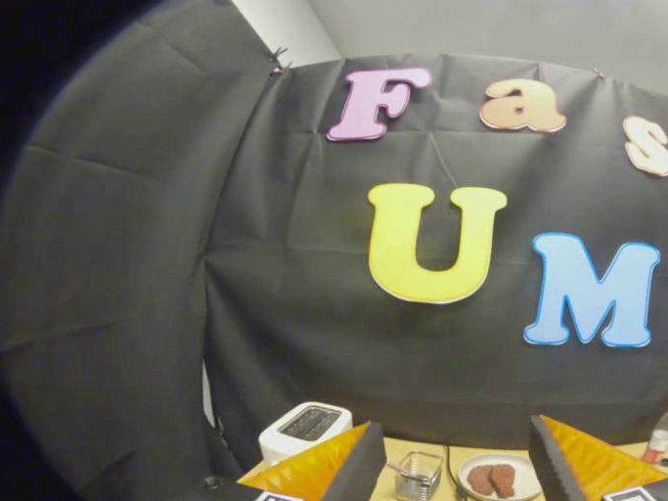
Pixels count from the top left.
Query: Please report the distance between the lens and the spot at (415, 138).
Result: 0.862 m.
Query: What's the camera's distance to the spot at (602, 373)?
Result: 0.521 m.
Query: Find the depth of the spot at (415, 238).
Result: 0.786 m.
Query: Estimate the distance from the camera to the spot at (466, 226).
Result: 0.732 m.
